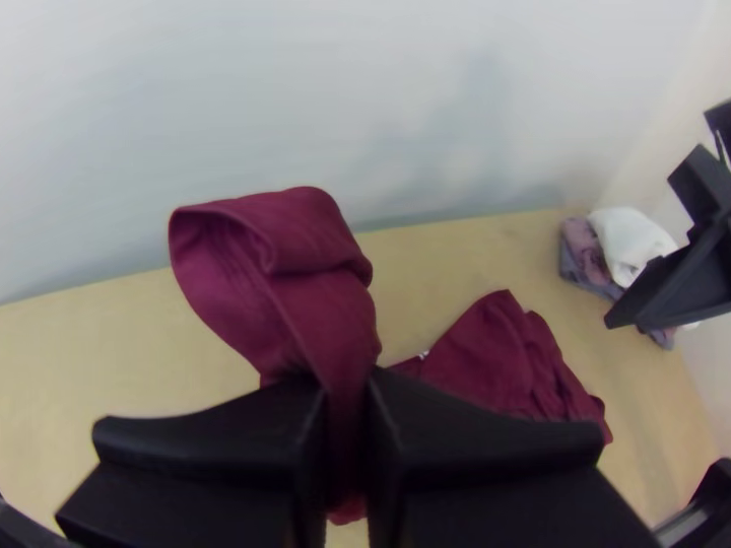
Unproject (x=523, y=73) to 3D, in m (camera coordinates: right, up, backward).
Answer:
(0.229, 0.286, -0.404)

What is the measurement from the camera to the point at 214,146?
325 millimetres

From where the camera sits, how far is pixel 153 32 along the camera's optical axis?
0.20 meters

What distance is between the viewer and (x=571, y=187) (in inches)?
28.98

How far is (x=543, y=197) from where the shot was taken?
2.329 ft

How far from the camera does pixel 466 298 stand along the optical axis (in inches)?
17.62

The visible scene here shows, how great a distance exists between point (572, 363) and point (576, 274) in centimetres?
15.4

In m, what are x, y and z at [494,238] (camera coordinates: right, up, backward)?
(0.206, 0.056, -0.528)

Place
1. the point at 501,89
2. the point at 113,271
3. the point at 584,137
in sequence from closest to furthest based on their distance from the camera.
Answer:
the point at 113,271
the point at 501,89
the point at 584,137

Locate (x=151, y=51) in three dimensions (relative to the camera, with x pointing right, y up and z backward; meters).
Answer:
(-0.180, 0.194, -0.214)

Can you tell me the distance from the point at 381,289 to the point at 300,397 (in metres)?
0.36

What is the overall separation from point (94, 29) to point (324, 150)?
0.949 ft

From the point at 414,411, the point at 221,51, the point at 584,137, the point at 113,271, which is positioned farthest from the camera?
the point at 584,137

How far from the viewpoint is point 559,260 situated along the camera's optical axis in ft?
1.76

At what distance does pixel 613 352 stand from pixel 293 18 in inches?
24.05

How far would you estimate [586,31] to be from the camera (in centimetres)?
36.3

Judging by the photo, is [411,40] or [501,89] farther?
[501,89]

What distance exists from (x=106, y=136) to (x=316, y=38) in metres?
0.22

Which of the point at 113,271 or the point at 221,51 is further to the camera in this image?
the point at 113,271

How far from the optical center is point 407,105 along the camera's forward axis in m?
0.39

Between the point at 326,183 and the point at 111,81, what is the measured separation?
0.29m

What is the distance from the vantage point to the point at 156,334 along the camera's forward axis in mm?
334

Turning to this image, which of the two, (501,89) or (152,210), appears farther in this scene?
(501,89)
